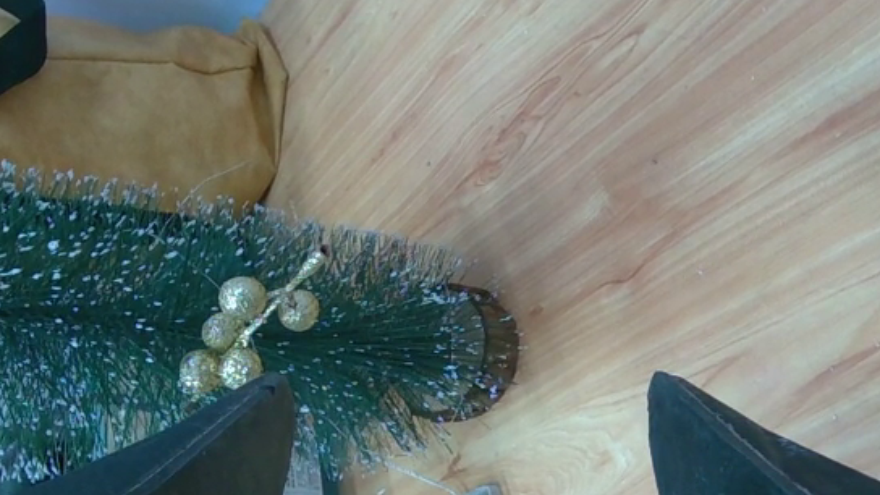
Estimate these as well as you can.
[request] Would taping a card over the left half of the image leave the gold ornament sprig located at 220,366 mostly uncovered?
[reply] no
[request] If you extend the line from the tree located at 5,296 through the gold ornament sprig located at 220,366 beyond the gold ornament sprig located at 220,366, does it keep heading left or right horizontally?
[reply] right
